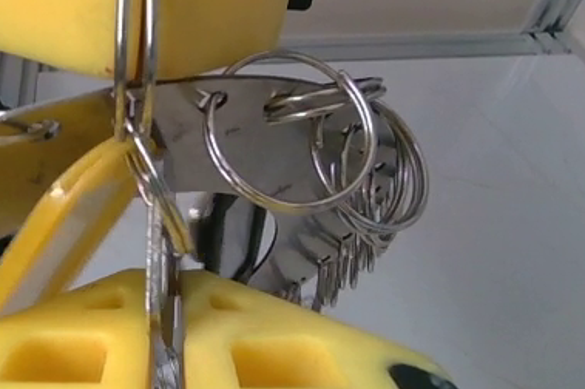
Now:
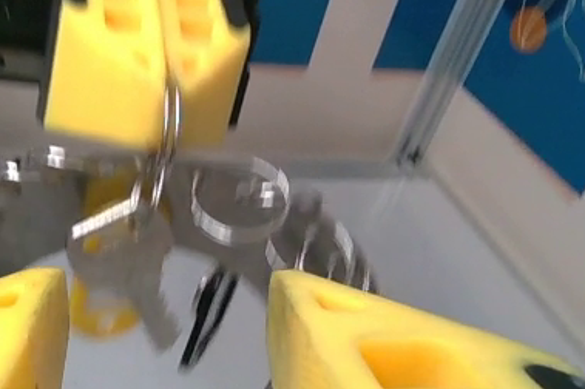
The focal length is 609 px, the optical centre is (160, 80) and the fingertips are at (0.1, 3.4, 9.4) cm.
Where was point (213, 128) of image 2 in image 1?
[258, 12]
